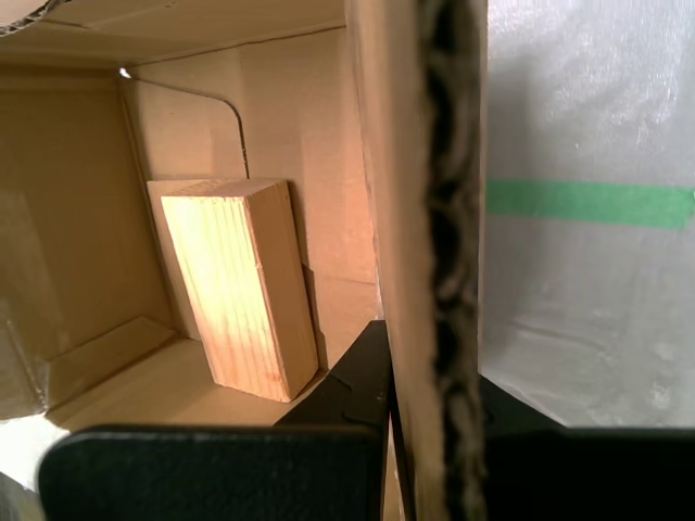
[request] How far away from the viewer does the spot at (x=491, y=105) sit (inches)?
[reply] around 8.5 in
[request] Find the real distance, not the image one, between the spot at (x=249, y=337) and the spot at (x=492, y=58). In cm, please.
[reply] around 20.4 cm
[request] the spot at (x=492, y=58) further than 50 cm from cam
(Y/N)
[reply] N
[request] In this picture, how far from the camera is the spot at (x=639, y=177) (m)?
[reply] around 0.194 m
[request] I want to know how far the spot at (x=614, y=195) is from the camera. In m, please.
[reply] around 0.199 m
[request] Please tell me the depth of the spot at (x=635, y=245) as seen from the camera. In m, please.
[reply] around 0.199 m
